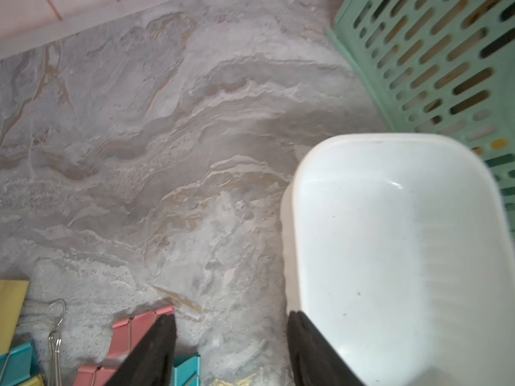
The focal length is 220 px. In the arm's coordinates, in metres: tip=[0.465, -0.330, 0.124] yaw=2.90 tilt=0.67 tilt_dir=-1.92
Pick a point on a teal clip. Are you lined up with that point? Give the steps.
Teal clip: at (8, 369)
Where the gripper would land if lowered vertically: (221, 280)
Error right in the image ≈ -0.163 m
Error up in the image ≈ -0.057 m
Image right, in the arm's axes = (cos(yaw), sin(yaw)) = (cos(2.90), sin(2.90)) = (-0.971, 0.239)
Image up, in the arm's axes = (-sin(yaw), cos(yaw)) = (-0.239, -0.971)
Move = error right * image right + error up * image up = -0.163 * (-0.971, 0.239) + (-0.057) * (-0.239, -0.971) = (0.172, 0.016) m
Goal = tip + move = (0.465, -0.330) + (0.172, 0.016) = (0.637, -0.314) m
Length of the move = sqrt(0.172^2 + 0.016^2) = 0.173 m
Lined up (within 0.02 m)? 0.173 >= 0.02, so no
